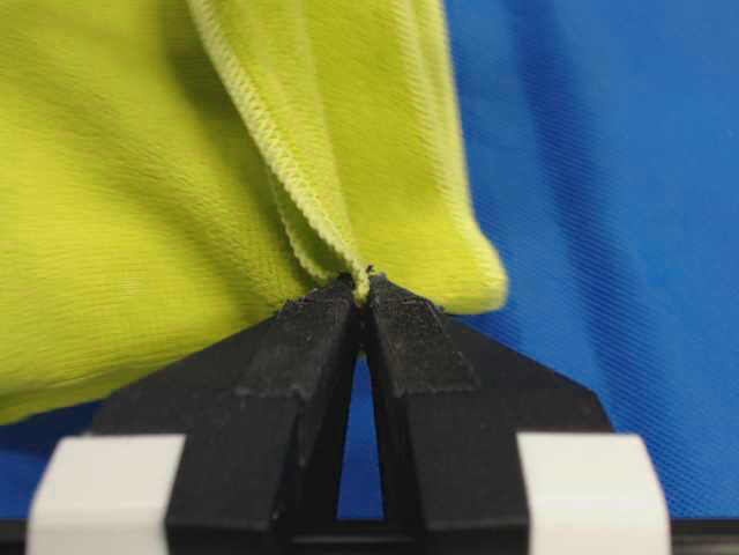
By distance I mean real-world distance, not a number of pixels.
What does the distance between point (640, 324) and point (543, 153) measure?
53 millimetres

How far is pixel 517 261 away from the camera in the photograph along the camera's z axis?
0.645 feet

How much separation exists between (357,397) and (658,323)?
0.263 ft

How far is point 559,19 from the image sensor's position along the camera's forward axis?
0.704 feet

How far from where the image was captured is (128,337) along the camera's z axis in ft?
0.548

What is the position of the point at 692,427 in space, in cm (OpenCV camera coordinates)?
(8.3, 3.8, 18.2)

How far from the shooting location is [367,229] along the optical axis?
0.581 feet

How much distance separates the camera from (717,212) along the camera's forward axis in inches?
7.71

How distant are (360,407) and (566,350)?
0.181 ft

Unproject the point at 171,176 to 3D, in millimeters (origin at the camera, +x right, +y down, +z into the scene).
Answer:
(-43, -23, 172)

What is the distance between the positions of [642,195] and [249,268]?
0.108 meters

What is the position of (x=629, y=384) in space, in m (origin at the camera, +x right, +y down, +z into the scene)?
(0.069, 0.028, 0.186)

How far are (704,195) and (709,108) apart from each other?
0.087ft

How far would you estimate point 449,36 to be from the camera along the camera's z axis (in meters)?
0.216

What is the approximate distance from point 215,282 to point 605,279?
0.101 meters

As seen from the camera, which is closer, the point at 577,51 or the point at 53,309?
the point at 53,309

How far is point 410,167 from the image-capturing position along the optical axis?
177 millimetres

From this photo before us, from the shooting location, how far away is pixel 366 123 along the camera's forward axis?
0.178 metres

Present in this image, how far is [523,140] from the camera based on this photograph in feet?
0.674
